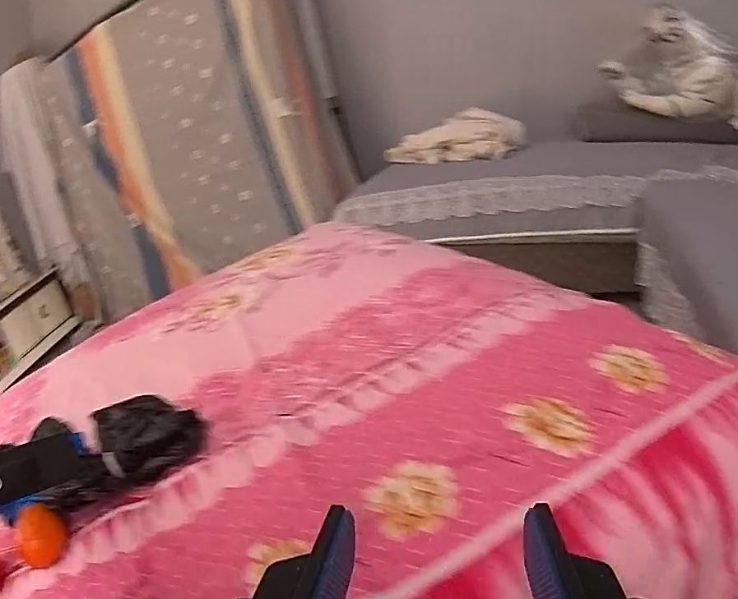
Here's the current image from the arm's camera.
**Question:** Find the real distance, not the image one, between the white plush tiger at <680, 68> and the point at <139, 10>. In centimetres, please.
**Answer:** It comes to 235.4 cm.

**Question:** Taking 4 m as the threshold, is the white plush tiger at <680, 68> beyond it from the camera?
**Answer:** No.

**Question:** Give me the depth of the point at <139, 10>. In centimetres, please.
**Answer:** It's roughly 191.3 cm from the lens.

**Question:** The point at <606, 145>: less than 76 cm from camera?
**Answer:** No.

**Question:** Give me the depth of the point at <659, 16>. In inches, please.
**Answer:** The depth is 59.8 in.

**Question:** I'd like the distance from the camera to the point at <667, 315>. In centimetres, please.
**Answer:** Its depth is about 86.2 cm.

